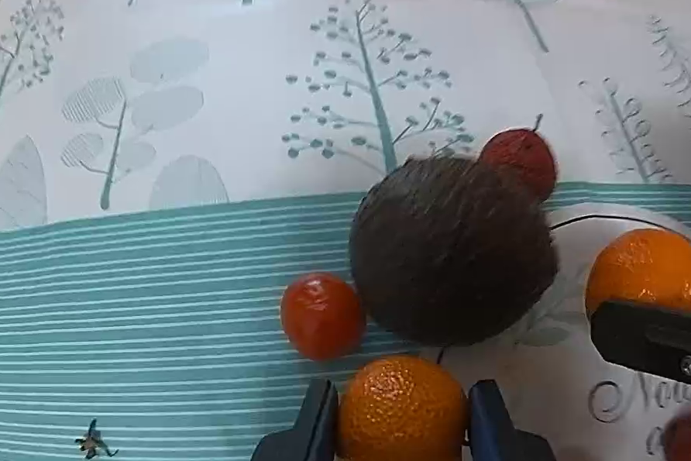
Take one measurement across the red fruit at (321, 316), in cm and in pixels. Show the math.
Physical span ≈ 2.9 cm
Endpoints: (302, 277), (341, 355)
Span in the image = √((341 - 302)² + (355 - 277)²) = 87 px
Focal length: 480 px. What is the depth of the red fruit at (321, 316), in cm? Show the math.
Depth = focal length · physical span / span in the image = 480 · 2.9 / 87 = 16.0 cm
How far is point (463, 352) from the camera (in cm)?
17.3
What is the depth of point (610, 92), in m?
0.232
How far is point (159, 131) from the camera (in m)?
0.194
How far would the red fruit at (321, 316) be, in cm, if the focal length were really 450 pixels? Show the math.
Depth = focal length · physical span / span in the image = 450 · 2.9 / 87 = 15.0 cm
